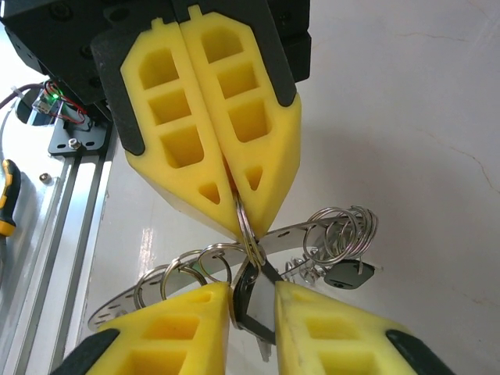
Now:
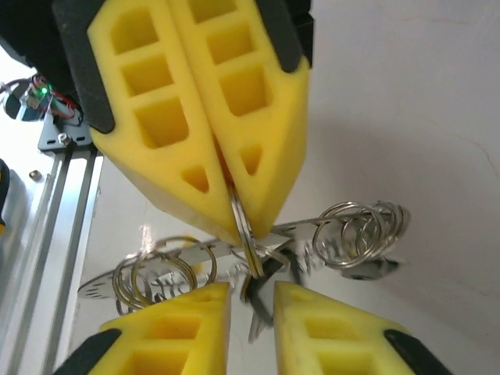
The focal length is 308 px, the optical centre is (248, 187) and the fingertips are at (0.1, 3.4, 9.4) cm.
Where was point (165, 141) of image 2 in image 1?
[185, 161]
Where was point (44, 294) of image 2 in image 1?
[52, 294]
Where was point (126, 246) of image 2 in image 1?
[131, 249]
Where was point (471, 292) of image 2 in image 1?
[462, 299]
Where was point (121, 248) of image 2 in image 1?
[126, 251]
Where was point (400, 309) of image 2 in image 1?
[389, 315]
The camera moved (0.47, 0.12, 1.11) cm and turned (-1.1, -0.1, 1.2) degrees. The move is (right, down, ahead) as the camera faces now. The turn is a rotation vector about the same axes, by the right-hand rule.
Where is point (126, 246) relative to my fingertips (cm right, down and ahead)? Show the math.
In image 1: (131, 249)
Lens distortion: small
Without the rotation = (131, 249) rotated by (1.1, 0.1, -1.2) degrees = (133, 245)
Parallax in x = 133 - 126 = 7 px, too small to triangulate
Depth ~ 29.2 cm
Right of the camera = (x - centre x) * depth / focal length = (126 - 248) * 29.2 / 308 = -11.6 cm
Down from the camera = (y - centre y) * depth / focal length = (246 - 187) * 29.2 / 308 = 5.6 cm
Offset = (right, down, depth) - fingertips = (-11.6, 5.6, 29.2) - (0.1, 3.4, 9.4) = (-11.7, 2.2, 19.8) cm
Between the fingers? no
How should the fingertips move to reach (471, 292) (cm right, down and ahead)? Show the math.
In image 1: (462, 299)
Lens distortion: small
Without the rotation = (462, 299) rotated by (1.1, 0.1, -1.2) degrees = (464, 288)
Parallax in x = 464 - 471 = -7 px, too small to triangulate
Depth ~ 25.2 cm
Right of the camera ~ 18.5 cm
Down from the camera ~ 8.7 cm
Offset = (right, down, depth) - fingertips = (18.5, 8.7, 25.2) - (0.1, 3.4, 9.4) = (18.4, 5.3, 15.8) cm
Between the fingers? no
